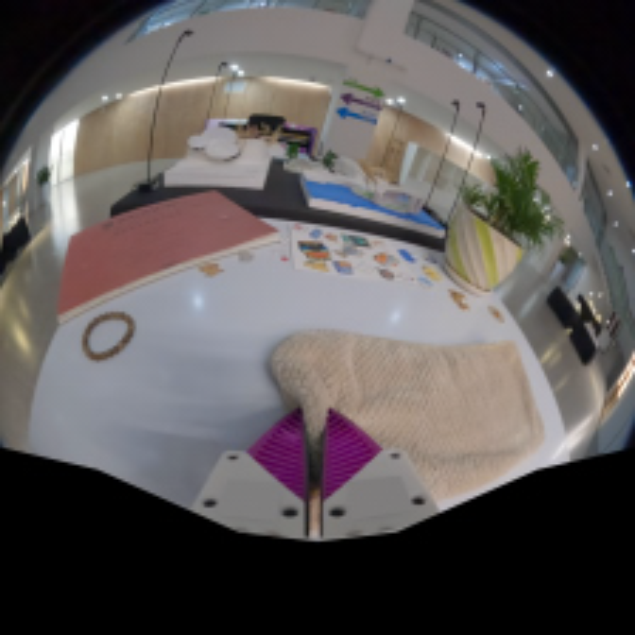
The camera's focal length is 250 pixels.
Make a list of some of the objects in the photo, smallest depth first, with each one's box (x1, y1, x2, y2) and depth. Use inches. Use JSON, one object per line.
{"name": "red book", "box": [57, 190, 281, 323], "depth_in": 10.7}
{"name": "small brown sticker", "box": [198, 264, 224, 278], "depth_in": 12.0}
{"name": "striped plant pot", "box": [445, 207, 522, 295], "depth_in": 15.2}
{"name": "sticker sheet", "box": [289, 224, 442, 289], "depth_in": 16.0}
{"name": "blue board", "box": [303, 179, 445, 230], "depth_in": 27.0}
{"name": "green potted plant", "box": [286, 142, 300, 162], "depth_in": 37.7}
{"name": "green potted plant", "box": [323, 150, 337, 173], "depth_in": 50.1}

